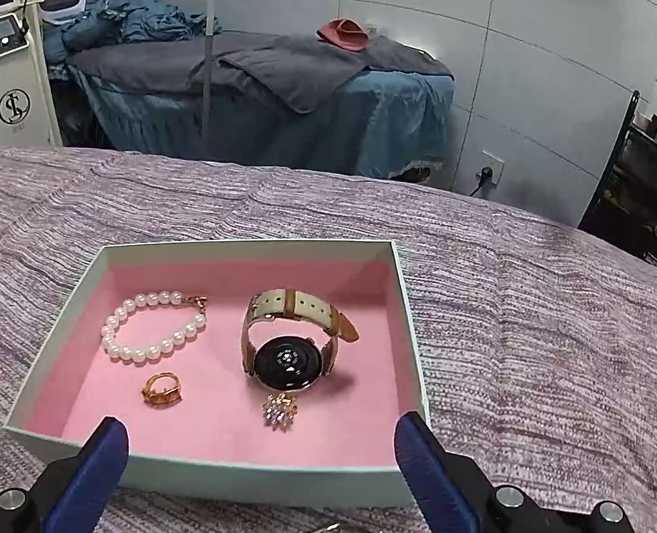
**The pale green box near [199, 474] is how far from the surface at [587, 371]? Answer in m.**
Just about 0.246 metres.

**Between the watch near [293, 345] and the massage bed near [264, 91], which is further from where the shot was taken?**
The massage bed, I'd say.

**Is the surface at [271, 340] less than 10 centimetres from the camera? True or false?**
false

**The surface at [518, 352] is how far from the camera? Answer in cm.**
The surface at [518, 352] sits about 23.4 centimetres away.

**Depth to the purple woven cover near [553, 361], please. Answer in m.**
It's 0.226 metres away.

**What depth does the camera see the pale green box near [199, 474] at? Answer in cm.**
It's 13.6 centimetres away.

